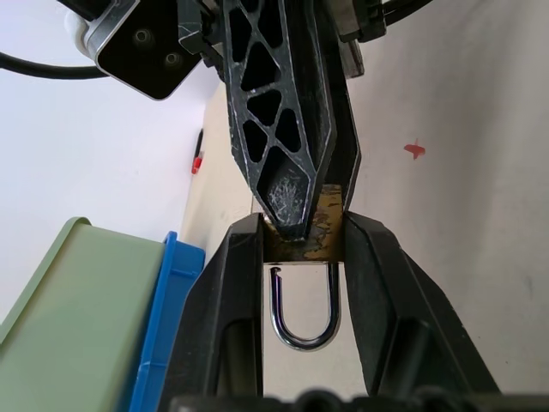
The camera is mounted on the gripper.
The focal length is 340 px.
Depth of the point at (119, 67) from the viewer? around 13.8 cm
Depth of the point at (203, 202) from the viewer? around 62.4 cm
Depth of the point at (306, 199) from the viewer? around 8.5 cm
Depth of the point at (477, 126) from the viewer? around 15.5 cm
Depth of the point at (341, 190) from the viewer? around 10.3 cm
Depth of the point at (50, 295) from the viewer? around 41.0 cm
